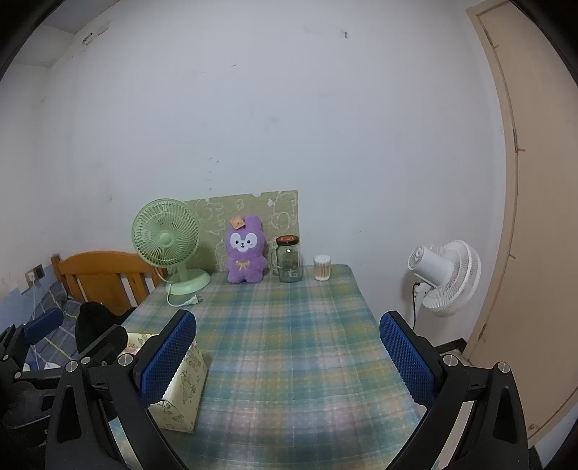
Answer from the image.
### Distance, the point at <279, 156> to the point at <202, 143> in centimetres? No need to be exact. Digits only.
28

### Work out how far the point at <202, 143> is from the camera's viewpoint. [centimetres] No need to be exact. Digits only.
68

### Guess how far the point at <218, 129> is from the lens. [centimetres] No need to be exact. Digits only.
66

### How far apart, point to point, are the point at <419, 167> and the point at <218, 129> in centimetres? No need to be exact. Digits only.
75

